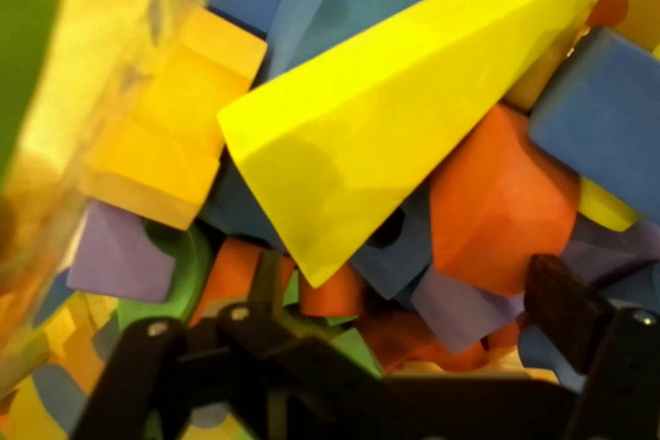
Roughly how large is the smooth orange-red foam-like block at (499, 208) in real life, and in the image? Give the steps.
Physical span ≈ 5.2 cm
Opposite edges: (442, 272), (548, 155)
Apparent span = √((548 - 442)² + (272 - 155)²) = 158 px
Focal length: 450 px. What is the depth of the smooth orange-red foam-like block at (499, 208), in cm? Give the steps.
Distance = focal length × physical span / apparent span = 450 × 5.2 / 158 = 14.8 cm
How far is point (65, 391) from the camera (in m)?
0.176
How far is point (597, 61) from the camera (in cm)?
12.7
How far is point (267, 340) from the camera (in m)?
0.102
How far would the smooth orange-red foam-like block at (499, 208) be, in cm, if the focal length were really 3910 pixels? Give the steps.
Distance = focal length × physical span / apparent span = 3910 × 5.2 / 158 = 128.7 cm
